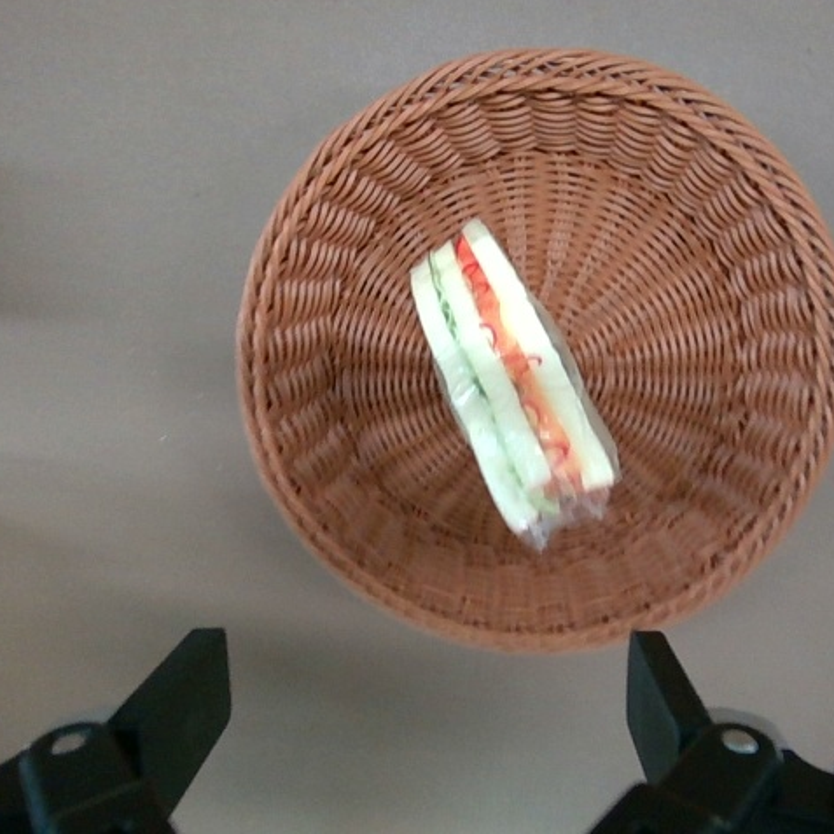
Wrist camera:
Which direction should the gripper move sideways to give the basket at (341,502) a wide berth? right
Would the fingertips stop short of being level with the basket at (341,502) if the gripper moved 47 cm the way it points? Write 1 for yes and 0 for no. 0
